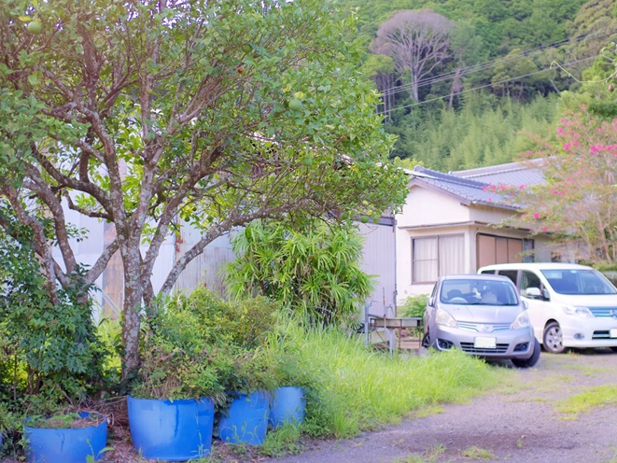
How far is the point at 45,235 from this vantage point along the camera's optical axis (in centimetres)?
683

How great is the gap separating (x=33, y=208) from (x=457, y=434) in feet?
15.2

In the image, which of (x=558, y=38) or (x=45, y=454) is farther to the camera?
(x=558, y=38)

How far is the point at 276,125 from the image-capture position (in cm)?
633

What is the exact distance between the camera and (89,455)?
5731 millimetres

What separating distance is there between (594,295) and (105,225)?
901 cm

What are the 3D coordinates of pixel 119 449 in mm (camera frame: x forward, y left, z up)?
(6059, 1517, -1747)

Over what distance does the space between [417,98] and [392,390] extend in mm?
33860

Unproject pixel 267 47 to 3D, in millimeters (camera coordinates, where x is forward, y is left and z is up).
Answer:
(6321, 342, 1541)

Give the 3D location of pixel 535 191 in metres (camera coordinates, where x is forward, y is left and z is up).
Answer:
(19.14, -5.81, 1.02)

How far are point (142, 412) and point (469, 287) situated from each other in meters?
7.74

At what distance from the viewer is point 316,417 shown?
7027 millimetres

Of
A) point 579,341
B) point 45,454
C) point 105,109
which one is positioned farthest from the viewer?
point 579,341

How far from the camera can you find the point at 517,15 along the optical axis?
3416cm

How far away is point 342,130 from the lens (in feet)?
21.9

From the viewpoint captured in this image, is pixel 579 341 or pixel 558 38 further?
pixel 558 38

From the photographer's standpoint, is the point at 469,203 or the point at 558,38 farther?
the point at 558,38

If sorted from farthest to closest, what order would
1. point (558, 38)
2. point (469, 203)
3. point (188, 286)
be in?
point (558, 38) > point (469, 203) > point (188, 286)

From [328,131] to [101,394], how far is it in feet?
9.87

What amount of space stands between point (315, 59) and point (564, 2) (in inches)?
990

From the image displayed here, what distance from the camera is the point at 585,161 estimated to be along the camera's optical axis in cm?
1852

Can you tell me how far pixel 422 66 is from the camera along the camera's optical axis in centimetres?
4068

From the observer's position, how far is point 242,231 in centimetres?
1172
